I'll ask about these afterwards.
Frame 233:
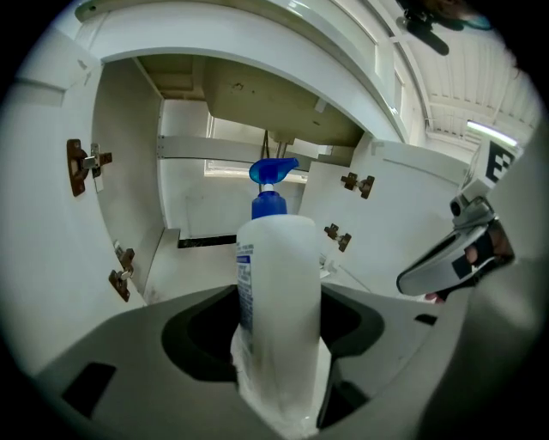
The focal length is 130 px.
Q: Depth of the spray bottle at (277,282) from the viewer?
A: 60 mm
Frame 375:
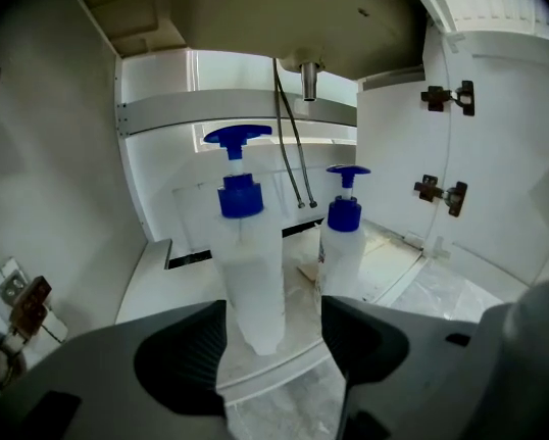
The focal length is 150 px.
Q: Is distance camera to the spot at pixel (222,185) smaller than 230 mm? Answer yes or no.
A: no
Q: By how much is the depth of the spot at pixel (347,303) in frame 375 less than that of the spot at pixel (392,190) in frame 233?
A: 178 mm
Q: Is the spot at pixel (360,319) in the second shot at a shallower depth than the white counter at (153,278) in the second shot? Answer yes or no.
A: yes
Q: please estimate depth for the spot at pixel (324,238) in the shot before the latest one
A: 463 mm
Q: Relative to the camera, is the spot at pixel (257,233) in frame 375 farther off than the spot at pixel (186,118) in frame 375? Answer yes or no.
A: no
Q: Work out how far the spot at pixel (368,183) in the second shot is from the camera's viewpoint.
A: 368 mm
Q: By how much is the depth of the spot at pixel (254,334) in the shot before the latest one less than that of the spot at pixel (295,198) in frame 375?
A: 547 mm
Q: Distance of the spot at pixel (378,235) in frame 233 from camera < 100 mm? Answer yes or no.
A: no
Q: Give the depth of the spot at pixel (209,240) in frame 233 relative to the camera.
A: 660 mm
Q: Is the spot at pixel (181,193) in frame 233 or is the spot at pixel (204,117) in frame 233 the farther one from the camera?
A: the spot at pixel (181,193) in frame 233
